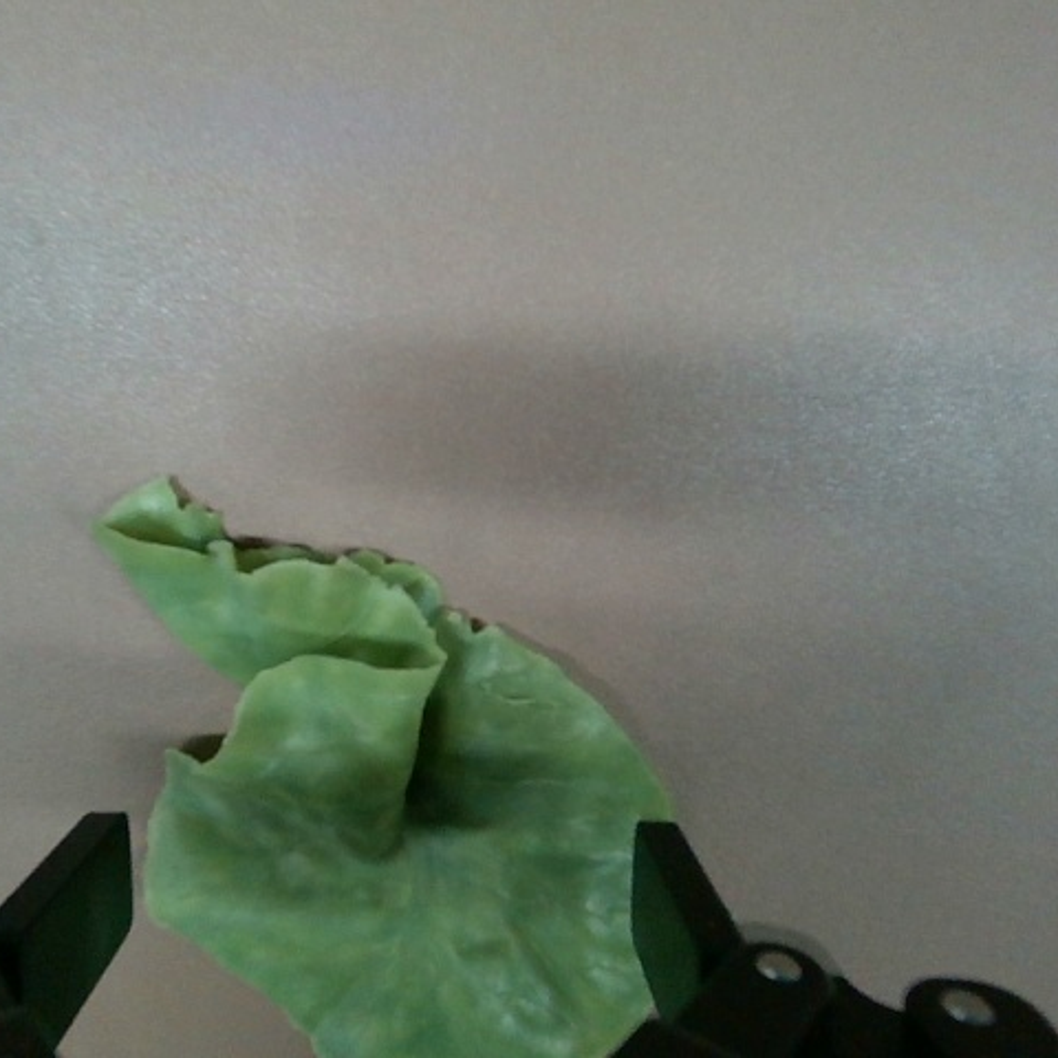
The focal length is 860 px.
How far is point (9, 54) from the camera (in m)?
0.149
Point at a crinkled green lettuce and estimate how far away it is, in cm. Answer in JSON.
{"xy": [397, 847], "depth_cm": 17.4}
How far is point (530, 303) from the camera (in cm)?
15.9
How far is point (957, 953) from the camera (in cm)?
18.8
